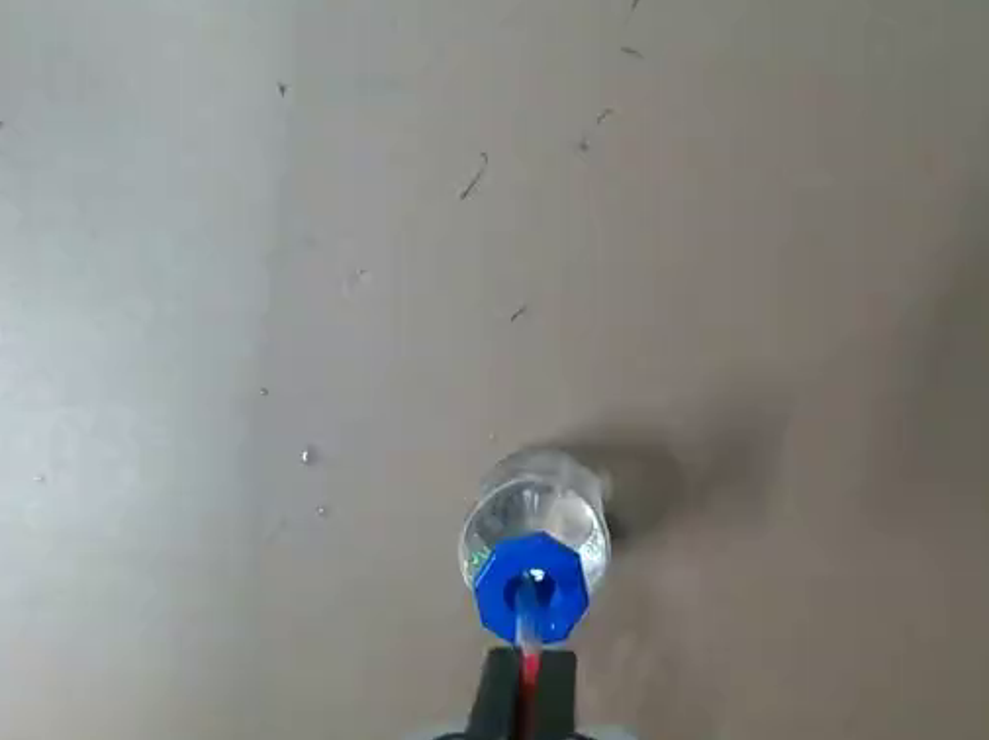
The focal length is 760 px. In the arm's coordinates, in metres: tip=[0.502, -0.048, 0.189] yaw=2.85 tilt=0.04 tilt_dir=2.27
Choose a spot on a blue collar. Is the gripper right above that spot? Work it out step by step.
Blue collar: pixel (531, 588)
Going straight down, the gripper lands at: (540, 562)
Error right in the picture ≈ -0.002 m
Error up in the picture ≈ -0.009 m
Picture right, in the arm's axes = (cos(yaw), sin(yaw)) = (cos(2.85), sin(2.85)) = (-0.958, 0.287)
Picture up, in the arm's axes = (-sin(yaw), cos(yaw)) = (-0.287, -0.958)
Move = error right × picture right + error up × picture up = -0.002 × (-0.958, 0.287) + (-0.009) × (-0.287, -0.958) = (0.004, 0.008) m
Goal = tip + move = (0.502, -0.048) + (0.004, 0.008) = (0.506, -0.040) m
Length of the move = √(0.004² + 0.008²) = 0.009 m
Lined up (within 0.02 m)? 0.009 < 0.02, so yes
